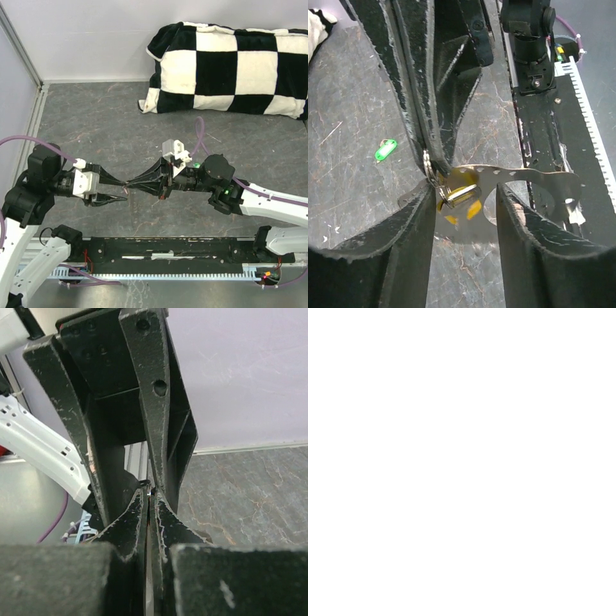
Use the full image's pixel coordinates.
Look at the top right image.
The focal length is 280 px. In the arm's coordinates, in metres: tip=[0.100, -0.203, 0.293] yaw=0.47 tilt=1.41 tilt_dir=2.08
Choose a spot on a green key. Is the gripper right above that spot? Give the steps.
Green key: at (385, 149)
Going straight down, the gripper lands at: (464, 189)
Error right in the picture ≈ -0.225 m
Error up in the picture ≈ 0.220 m
Picture right, in the arm's axes = (cos(yaw), sin(yaw)) = (cos(0.47), sin(0.47)) = (0.892, 0.453)
Picture up, in the arm's axes = (-sin(yaw), cos(yaw)) = (-0.453, 0.892)
Move = error right × picture right + error up × picture up = -0.225 × (0.892, 0.453) + 0.220 × (-0.453, 0.892) = (-0.300, 0.094) m
New position = tip + move = (0.100, -0.203) + (-0.300, 0.094) = (-0.200, -0.109) m
Length of the move = √((-0.300)² + 0.094²) = 0.314 m
Lined up (within 0.02 m)? 0.314 ≥ 0.02, so no
